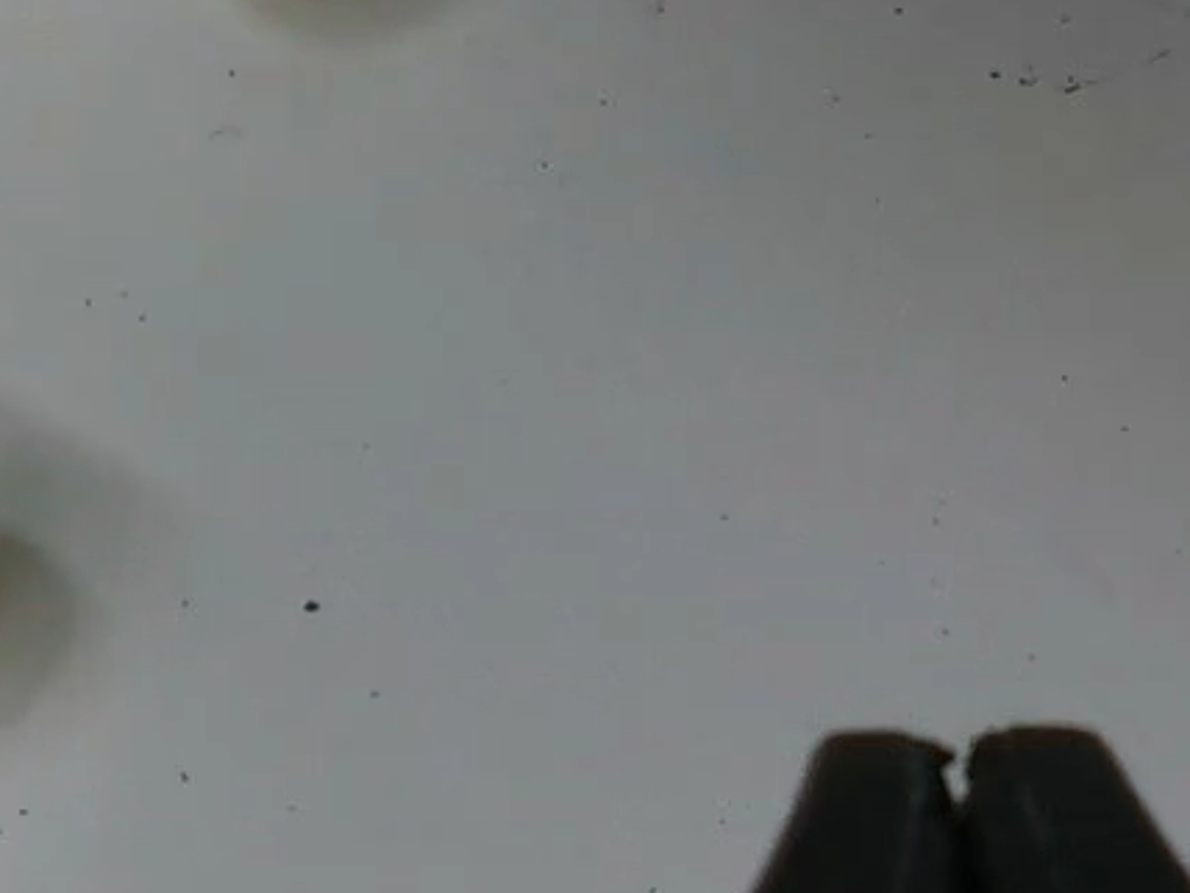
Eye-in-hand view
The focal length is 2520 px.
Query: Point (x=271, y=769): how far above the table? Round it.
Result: Its height is 0in.
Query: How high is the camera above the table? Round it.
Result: The camera is at 16in.
